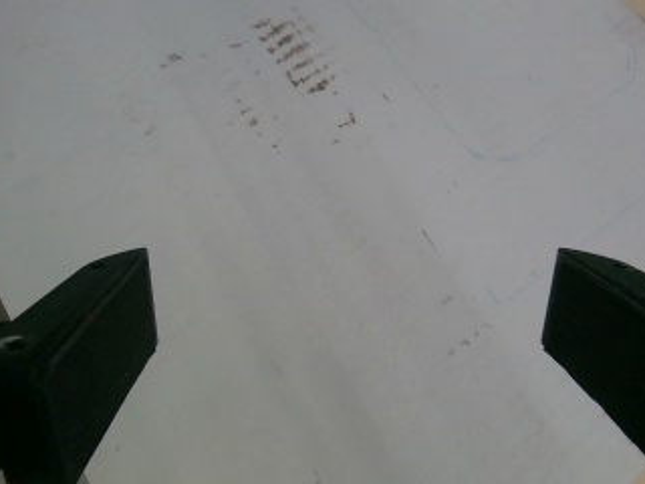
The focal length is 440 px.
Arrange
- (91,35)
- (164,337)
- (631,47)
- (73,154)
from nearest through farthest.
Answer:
(164,337)
(73,154)
(91,35)
(631,47)

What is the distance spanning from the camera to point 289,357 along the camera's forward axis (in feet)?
0.835

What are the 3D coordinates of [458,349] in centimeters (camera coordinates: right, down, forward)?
(8.2, 6.5, 26.7)

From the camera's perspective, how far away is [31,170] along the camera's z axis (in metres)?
0.268

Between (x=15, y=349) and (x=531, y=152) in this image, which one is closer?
(x=15, y=349)

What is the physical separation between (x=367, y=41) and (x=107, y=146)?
7.76 inches

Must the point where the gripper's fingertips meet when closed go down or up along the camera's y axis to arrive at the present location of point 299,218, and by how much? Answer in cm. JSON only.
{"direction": "up", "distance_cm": 2.1}

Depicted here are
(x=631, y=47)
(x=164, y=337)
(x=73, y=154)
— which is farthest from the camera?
(x=631, y=47)

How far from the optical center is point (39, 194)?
0.868 feet

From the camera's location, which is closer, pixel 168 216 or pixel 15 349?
pixel 15 349

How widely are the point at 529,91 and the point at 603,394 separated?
0.979ft

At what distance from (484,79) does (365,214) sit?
14.2cm

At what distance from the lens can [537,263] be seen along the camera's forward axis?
288 millimetres

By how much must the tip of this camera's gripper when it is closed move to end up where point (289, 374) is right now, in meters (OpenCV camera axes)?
(-0.025, 0.070, 0.139)

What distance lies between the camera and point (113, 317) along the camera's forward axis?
0.246 feet

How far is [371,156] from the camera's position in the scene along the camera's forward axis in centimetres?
29.6

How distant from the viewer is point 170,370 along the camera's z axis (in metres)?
0.245

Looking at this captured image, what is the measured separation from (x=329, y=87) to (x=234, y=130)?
2.90 inches

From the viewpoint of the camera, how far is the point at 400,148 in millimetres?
300

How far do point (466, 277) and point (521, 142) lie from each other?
11.0 centimetres

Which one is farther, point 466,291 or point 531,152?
point 531,152

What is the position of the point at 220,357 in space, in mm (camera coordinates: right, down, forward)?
(-59, 67, 250)

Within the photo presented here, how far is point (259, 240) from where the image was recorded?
27.2 centimetres

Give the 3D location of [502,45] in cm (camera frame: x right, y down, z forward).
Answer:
(13.7, -14.9, 33.5)

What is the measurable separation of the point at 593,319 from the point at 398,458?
0.196 meters

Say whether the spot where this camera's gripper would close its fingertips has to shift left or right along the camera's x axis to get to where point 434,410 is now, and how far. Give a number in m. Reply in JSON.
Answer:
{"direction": "right", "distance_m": 0.059}

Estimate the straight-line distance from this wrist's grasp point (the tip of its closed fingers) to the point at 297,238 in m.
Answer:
0.164
